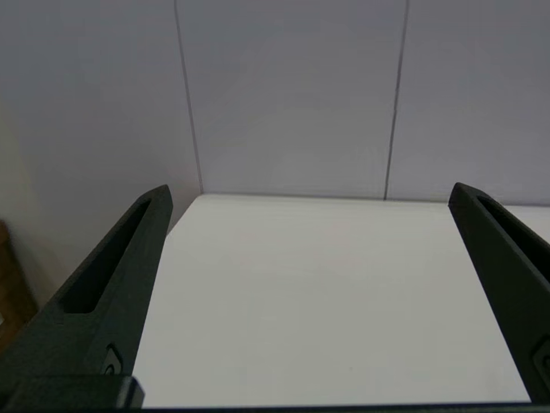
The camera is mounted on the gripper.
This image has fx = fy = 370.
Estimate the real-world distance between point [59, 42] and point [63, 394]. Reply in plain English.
Straight line: 32.4 in.
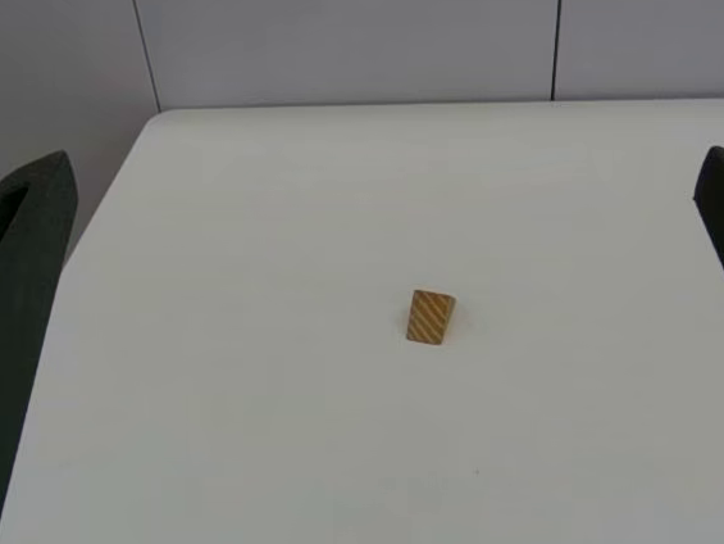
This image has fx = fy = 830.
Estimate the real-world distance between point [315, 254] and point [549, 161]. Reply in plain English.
Straight line: 9.0 in.
